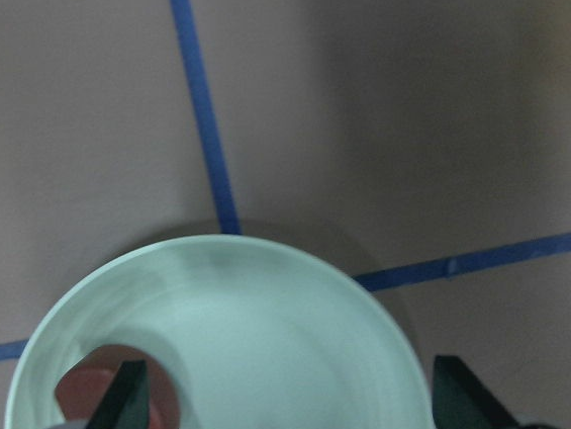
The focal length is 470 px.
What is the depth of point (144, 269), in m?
0.221
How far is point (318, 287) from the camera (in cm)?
22.3
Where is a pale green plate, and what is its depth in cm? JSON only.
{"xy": [280, 352], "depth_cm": 23.7}
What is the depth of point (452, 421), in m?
0.131
